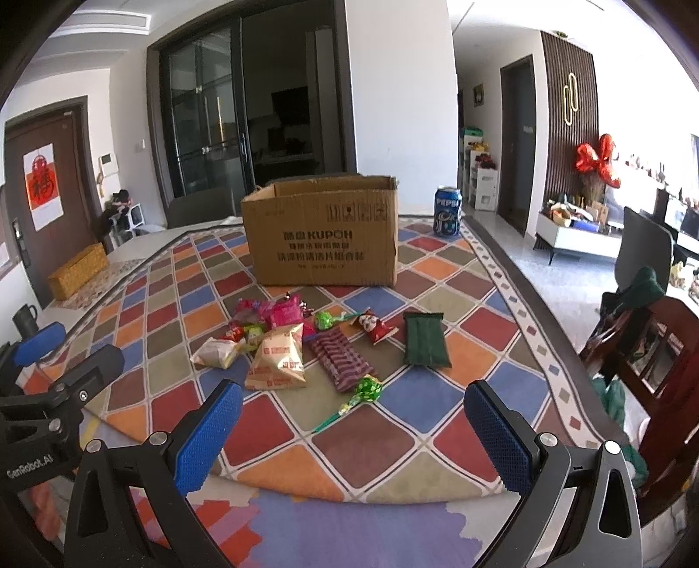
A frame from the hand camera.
Q: the camera and the open brown cardboard box less than 30 cm apart? Return JSON.
A: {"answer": false}
Q: Is it pixel (188, 191) or pixel (356, 138) that's closer to the camera? Return JSON.
A: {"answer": "pixel (356, 138)"}
Q: Checking: how far is pixel (480, 171) from my camera right now? In centimetres, please. Return JSON.
A: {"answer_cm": 297.9}
